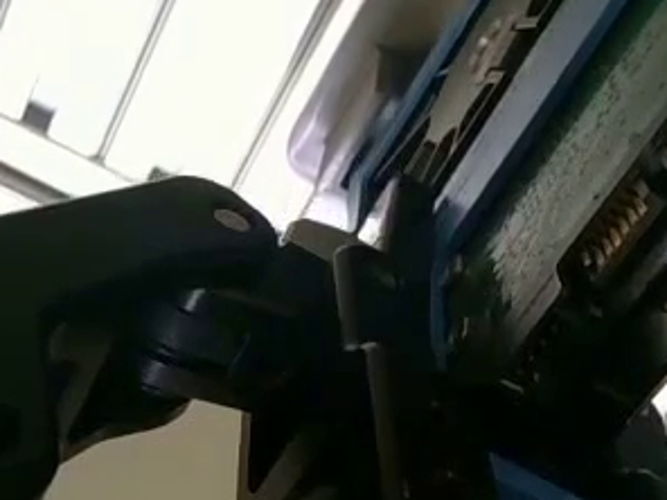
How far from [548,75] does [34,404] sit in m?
0.09

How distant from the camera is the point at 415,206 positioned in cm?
15.2

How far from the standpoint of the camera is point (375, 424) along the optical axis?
0.09 m

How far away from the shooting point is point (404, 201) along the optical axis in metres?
0.15

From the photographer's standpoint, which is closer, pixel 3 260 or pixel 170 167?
pixel 3 260

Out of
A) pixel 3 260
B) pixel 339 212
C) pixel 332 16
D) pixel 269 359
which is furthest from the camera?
pixel 339 212

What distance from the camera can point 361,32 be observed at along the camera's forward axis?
26.0 centimetres

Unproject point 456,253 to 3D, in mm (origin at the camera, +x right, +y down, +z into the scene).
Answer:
(19, 1, 139)

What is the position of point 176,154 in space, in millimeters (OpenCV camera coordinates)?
(-48, -30, 288)

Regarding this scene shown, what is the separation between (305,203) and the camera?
291 millimetres

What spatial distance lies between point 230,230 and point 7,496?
4.9cm

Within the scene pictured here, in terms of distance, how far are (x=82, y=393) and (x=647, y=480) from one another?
2.56 inches

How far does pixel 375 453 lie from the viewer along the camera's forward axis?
3.39 inches

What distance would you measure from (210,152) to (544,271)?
187mm

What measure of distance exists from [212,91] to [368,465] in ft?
0.67

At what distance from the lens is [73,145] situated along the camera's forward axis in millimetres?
290

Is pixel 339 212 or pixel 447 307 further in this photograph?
pixel 339 212

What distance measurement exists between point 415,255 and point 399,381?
1.57 inches

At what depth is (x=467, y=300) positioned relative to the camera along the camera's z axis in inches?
5.11

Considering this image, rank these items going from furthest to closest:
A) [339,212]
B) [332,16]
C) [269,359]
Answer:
[339,212] → [332,16] → [269,359]

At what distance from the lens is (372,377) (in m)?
0.10

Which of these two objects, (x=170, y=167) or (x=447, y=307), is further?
(x=170, y=167)

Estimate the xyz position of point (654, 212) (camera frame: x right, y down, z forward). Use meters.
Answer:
(0.039, -0.004, 0.104)
